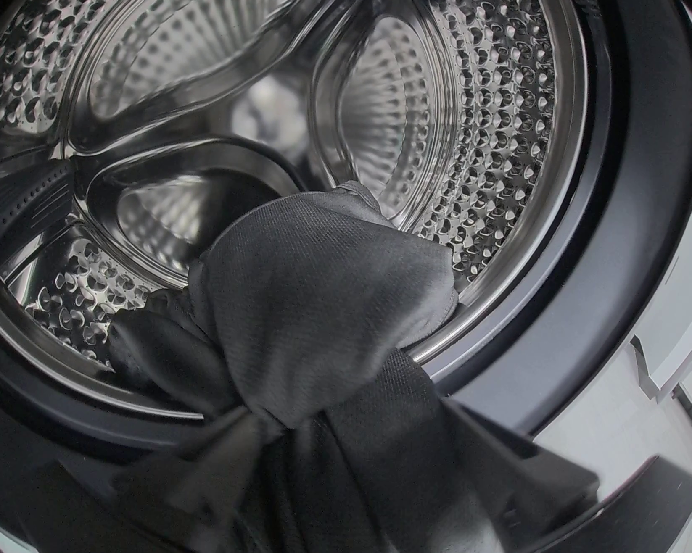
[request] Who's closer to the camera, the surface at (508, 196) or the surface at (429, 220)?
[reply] Should be the surface at (508, 196).
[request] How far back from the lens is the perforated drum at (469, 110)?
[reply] Depth: 23.0 centimeters.
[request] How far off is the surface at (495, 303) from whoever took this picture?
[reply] 11.8 centimeters or so.
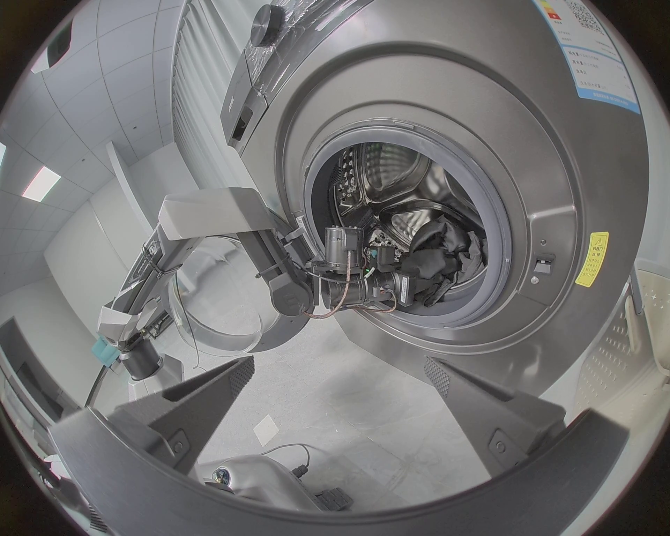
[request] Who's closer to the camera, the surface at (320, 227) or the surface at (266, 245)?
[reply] Should be the surface at (266, 245).
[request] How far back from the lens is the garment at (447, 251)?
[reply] Depth: 33.2 centimeters.
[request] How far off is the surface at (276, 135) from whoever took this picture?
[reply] 23.2 centimeters or so.
